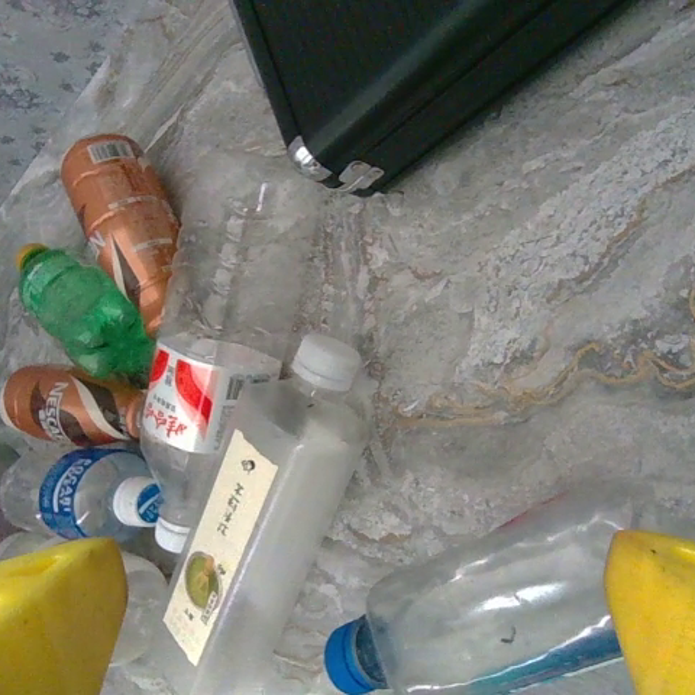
**Question:** Along the approach direction, how far is the black case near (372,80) past the fingertips in centimeters? Leave out the unit.
**Answer:** 17.8

**Question:** Along the approach direction, how far is the white-capped bottle near (291,459) past the fingertips in centimeters? Leave out the unit.
**Answer:** 14.1

**Question:** From the wrist cam's point of view, where is the black case relative to the gripper's aim, horizontally and vertically in centimeters? Leave out the unit. Count right and up as positive.
**Answer:** [+0.5, +7.3]

**Question:** What left-right shift would put the TCP in line with the white-capped bottle near (291,459) in centimeters? Leave out the unit. Use signs: + is right.
**Answer:** -3.1

